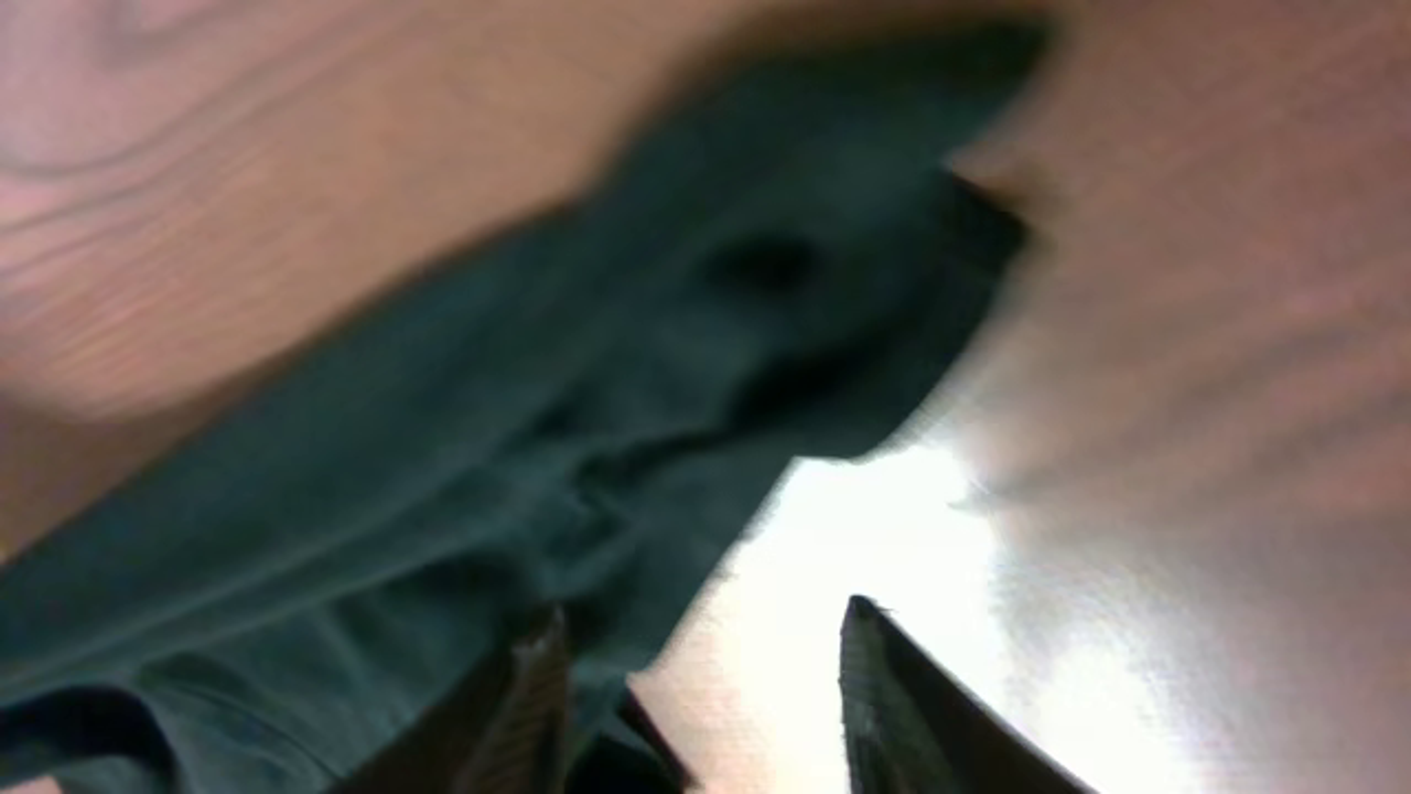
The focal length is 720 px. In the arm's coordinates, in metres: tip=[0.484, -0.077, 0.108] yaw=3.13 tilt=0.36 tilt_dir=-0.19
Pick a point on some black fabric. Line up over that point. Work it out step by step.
Black fabric: pixel (516, 451)
Going straight down, the gripper lands at: (845, 382)
Offset right in the image ≈ -0.105 m
Offset up in the image ≈ -0.036 m
Image right, in the arm's axes = (cos(yaw), sin(yaw)) = (cos(3.13), sin(3.13)) = (-1.000, 0.012)
Image up, in the arm's axes = (-sin(yaw), cos(yaw)) = (-0.012, -1.000)
Move = offset right × image right + offset up × image up = -0.105 × (-1.000, 0.012) + (-0.036) × (-0.012, -1.000) = (0.105, 0.035) m
New position = tip + move = (0.484, -0.077) + (0.105, 0.035) = (0.589, -0.042) m
Distance to move = √(0.105² + 0.035²) = 0.111 m
Lined up to begin with (within 0.02 m)? 0.111 ≥ 0.02, so no
